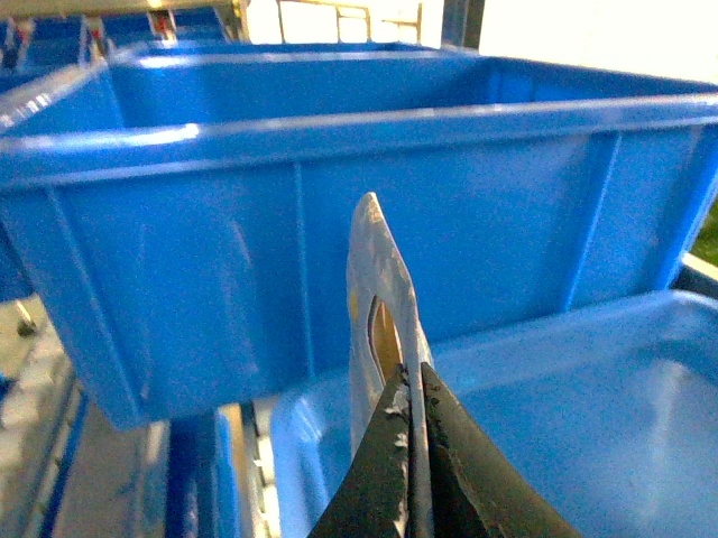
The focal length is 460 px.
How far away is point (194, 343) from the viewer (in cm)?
24.7

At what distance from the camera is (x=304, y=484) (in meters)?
0.237

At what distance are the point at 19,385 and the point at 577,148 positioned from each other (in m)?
0.429

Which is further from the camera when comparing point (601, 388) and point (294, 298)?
point (601, 388)

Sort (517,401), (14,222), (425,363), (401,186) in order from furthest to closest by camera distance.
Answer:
(517,401) → (401,186) → (14,222) → (425,363)

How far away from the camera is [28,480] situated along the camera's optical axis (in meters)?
0.285

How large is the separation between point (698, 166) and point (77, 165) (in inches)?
14.81

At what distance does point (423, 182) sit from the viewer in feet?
0.800

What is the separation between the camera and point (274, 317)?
256 mm

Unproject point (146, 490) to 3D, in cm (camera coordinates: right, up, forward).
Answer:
(-12.5, -11.6, 24.5)

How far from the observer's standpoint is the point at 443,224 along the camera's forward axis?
265 millimetres

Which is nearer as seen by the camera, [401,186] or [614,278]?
[401,186]

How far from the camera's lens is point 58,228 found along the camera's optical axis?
7.56 inches

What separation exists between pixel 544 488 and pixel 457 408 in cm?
21.4

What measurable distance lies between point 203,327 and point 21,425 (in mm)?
183

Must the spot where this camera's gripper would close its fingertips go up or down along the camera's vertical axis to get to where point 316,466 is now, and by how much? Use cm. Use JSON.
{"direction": "down", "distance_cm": 8.7}

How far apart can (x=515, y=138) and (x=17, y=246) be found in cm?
24.9

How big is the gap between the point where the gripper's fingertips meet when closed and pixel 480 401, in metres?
0.220

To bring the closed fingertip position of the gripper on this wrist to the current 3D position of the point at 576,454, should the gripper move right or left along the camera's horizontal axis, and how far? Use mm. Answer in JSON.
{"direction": "right", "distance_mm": 113}

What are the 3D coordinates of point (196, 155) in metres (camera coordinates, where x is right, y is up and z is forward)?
(-0.076, 0.053, 0.192)

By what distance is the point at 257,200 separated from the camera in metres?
0.216

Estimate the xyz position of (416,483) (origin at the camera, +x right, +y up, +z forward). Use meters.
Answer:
(0.006, -0.031, 0.068)

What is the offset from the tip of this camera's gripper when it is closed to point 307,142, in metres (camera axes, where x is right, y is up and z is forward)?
(-0.039, 0.085, 0.106)

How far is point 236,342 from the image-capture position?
256mm

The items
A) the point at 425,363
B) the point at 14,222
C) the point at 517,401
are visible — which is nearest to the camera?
the point at 425,363

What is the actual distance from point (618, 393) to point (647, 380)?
0.028 m
